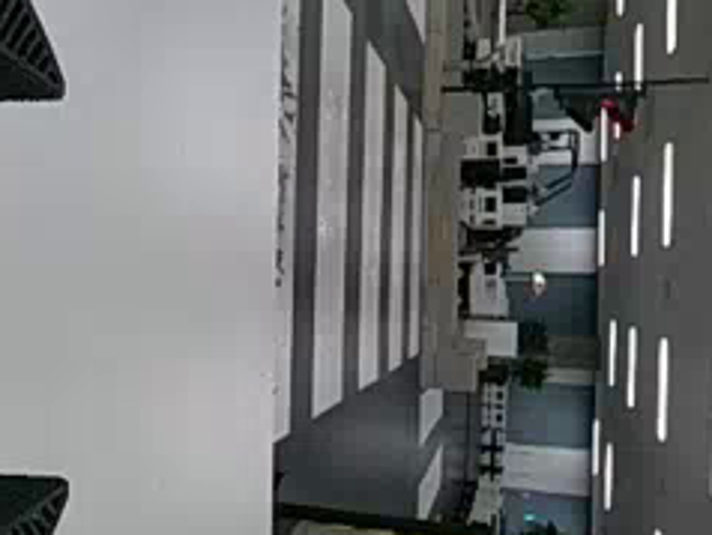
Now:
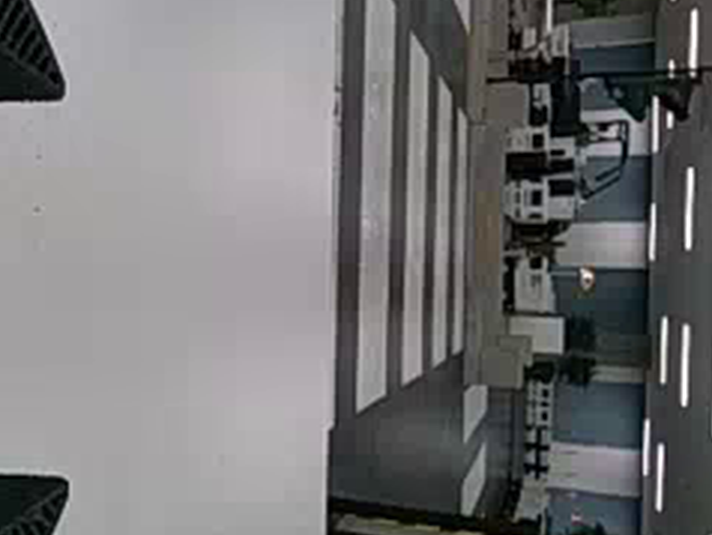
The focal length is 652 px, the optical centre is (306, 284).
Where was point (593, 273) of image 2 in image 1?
[545, 278]
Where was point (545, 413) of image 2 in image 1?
[500, 416]
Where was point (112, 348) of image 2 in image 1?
[46, 375]
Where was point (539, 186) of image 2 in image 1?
[493, 193]
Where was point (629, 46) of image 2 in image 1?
[580, 58]
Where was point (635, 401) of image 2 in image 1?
[585, 403]
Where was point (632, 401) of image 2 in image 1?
[583, 403]
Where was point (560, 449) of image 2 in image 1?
[514, 450]
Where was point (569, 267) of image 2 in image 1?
[522, 272]
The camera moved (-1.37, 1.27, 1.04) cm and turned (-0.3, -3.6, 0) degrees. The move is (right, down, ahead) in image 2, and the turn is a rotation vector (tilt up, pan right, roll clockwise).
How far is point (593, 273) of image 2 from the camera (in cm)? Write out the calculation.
Match in image 1: (545, 278)
Lens distortion: small
With the camera's turn undone = (545, 278) rotated by (0.3, 3.6, 0) degrees = (593, 274)
Shift in y = 274 - 273 = 1 px, too small to triangulate
Depth by eye ≈ 1132.6 cm
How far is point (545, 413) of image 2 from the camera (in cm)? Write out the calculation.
Match in image 1: (500, 416)
Lens distortion: small
With the camera's turn undone = (500, 416) rotated by (0.3, 3.6, 0) degrees = (545, 415)
Shift in y = 415 - 413 = 2 px, too small to triangulate
Depth by eye ≈ 1183.3 cm
